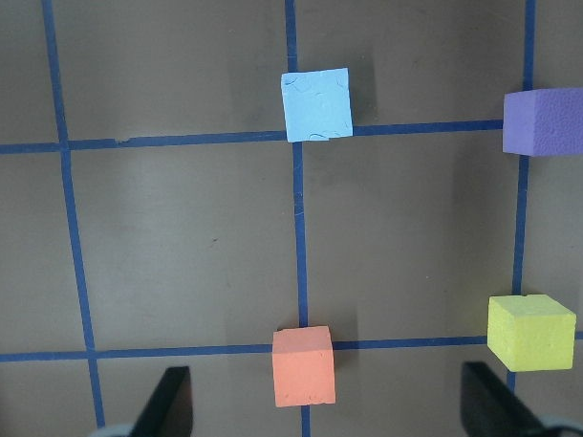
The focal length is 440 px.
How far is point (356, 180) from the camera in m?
0.47

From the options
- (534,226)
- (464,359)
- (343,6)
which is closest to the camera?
(343,6)

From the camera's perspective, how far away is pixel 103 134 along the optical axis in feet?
1.53

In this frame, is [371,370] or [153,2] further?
[371,370]

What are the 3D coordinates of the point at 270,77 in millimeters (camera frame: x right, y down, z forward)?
(-21, -143, 453)

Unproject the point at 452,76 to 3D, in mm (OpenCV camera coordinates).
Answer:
(163, -144, 450)

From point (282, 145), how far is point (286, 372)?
232 millimetres

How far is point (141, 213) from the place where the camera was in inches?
18.94

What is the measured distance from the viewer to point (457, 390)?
51.8 centimetres

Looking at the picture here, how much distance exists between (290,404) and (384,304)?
14.7 cm

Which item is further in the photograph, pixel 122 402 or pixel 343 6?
pixel 122 402

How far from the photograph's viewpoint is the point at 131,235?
48.6cm

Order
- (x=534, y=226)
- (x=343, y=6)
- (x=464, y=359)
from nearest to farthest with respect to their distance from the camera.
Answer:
(x=343, y=6)
(x=534, y=226)
(x=464, y=359)

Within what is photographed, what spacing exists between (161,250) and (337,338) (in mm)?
221

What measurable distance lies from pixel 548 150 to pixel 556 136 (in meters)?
0.01

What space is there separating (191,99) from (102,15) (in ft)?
0.39

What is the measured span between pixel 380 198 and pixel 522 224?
0.16 m

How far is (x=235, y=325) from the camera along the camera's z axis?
0.51 metres

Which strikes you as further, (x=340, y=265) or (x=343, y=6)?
(x=340, y=265)

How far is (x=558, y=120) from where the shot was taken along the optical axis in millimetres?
395

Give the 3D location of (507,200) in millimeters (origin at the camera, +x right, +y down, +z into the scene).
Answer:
(231, -19, 474)

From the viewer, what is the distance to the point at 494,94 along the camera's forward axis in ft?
1.49

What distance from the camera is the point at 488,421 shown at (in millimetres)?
125
